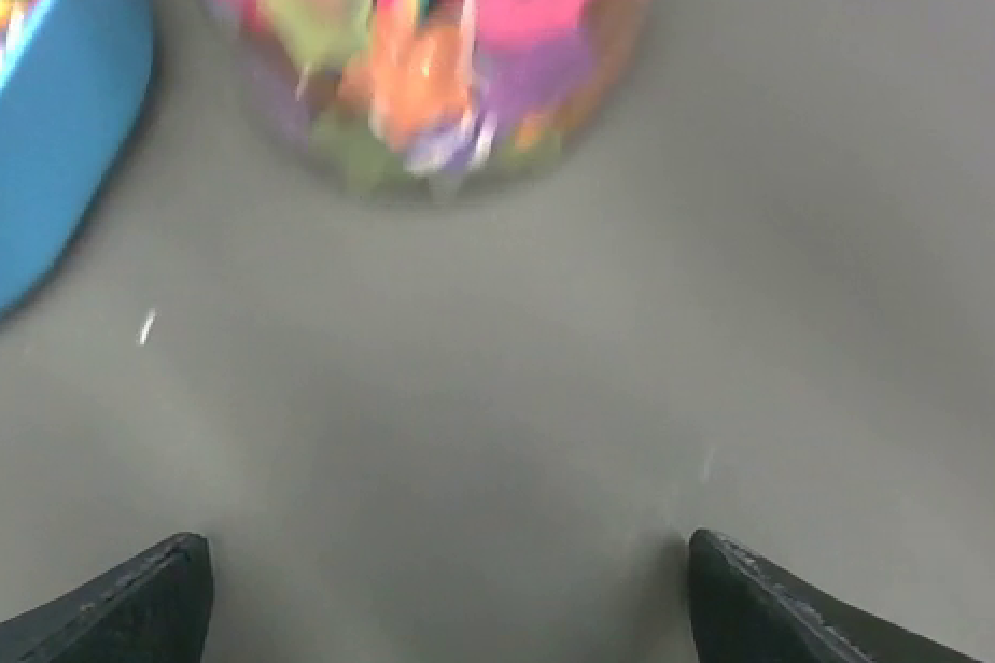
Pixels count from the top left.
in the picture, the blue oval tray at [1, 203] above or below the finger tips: Above.
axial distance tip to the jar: 2.1 inches.
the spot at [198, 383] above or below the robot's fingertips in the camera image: Above.
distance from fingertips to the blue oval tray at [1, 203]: 3.7 inches.
